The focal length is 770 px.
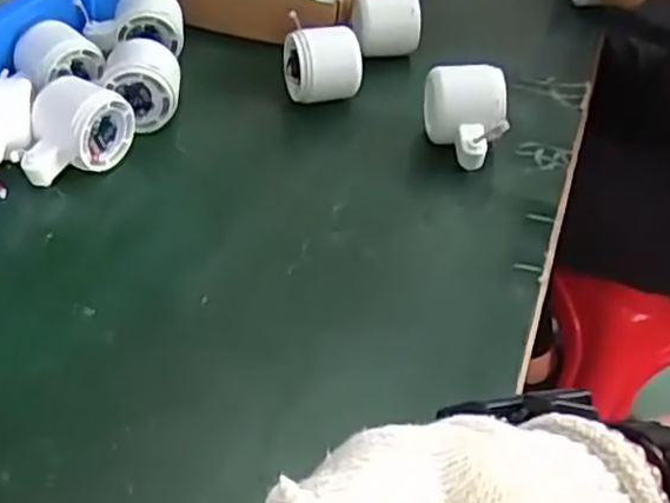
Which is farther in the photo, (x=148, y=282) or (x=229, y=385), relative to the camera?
(x=148, y=282)

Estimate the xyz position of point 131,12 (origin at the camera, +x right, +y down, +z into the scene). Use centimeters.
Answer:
(-17.9, -21.0, 66.3)

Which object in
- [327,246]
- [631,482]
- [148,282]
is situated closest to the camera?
[631,482]

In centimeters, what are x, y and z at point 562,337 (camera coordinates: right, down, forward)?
(31.5, 11.9, 110.3)

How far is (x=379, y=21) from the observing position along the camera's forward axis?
2.329ft

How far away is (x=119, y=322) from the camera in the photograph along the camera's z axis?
45.9 centimetres

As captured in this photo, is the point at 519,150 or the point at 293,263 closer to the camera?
the point at 293,263

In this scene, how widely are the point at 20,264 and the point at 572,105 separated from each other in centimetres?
48.8

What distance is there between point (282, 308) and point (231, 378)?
6.4cm

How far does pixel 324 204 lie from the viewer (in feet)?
1.837

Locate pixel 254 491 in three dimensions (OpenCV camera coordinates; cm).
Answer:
(-3.9, 11.6, 37.8)

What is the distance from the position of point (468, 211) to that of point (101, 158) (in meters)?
0.270

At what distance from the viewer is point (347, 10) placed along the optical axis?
0.714 metres

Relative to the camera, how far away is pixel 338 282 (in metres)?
0.511

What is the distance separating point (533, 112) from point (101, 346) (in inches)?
17.99

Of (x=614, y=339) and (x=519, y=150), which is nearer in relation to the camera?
(x=519, y=150)

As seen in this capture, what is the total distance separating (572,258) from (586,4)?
311mm

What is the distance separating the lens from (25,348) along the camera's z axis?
1.443ft

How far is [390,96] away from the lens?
690 millimetres

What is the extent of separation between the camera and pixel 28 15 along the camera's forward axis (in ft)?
1.991

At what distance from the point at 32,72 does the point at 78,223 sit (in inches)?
5.69

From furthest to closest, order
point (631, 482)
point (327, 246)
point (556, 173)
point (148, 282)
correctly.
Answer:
1. point (556, 173)
2. point (327, 246)
3. point (148, 282)
4. point (631, 482)

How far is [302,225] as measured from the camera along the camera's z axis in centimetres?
54.2
